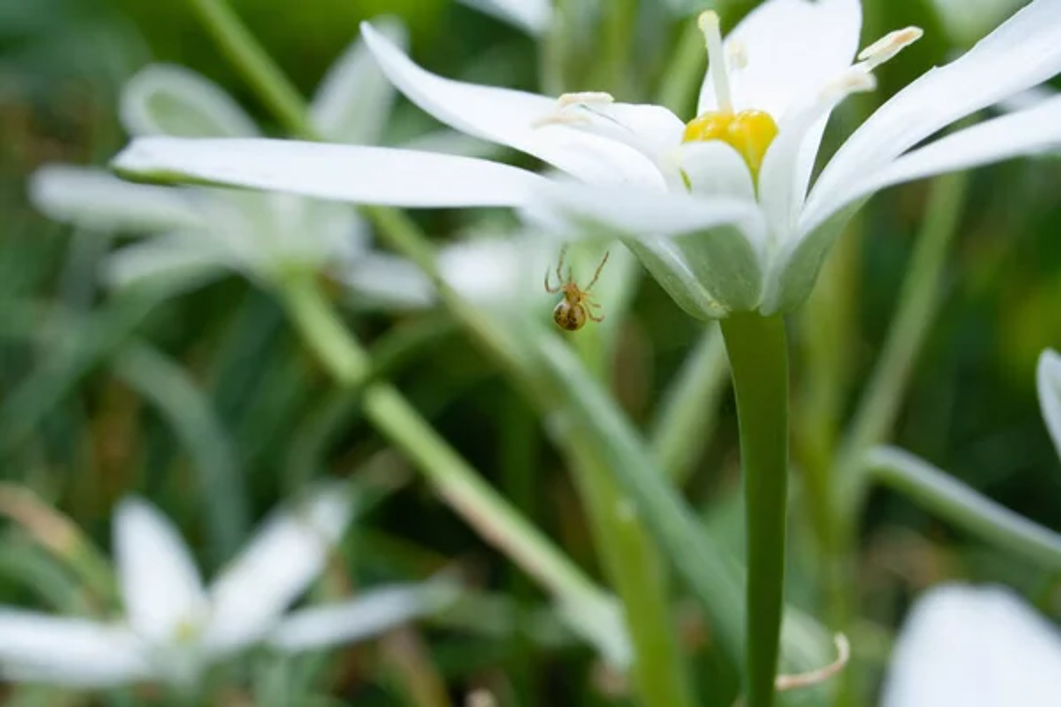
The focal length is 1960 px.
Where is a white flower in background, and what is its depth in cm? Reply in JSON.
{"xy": [228, 214], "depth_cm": 16.1}
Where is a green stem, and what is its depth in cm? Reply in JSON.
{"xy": [441, 458], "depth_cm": 13.9}
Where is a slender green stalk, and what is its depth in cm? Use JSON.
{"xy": [885, 396], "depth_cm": 14.8}
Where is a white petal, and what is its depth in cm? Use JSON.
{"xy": [333, 170], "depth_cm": 8.3}
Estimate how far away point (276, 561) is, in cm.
16.7
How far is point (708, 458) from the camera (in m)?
0.20
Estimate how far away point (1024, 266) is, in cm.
21.5
